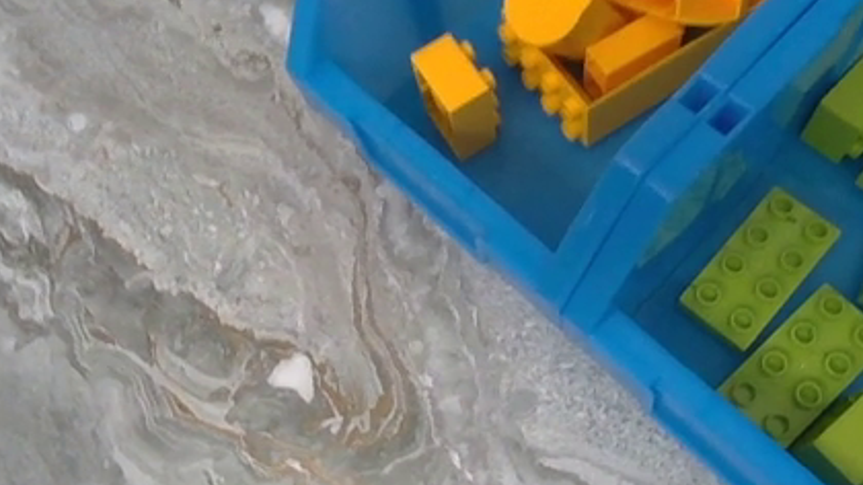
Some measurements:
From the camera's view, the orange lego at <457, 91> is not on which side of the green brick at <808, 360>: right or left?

Right.

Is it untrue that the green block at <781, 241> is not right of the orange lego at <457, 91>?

Yes.

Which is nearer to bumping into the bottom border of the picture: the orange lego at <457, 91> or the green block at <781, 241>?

The green block.

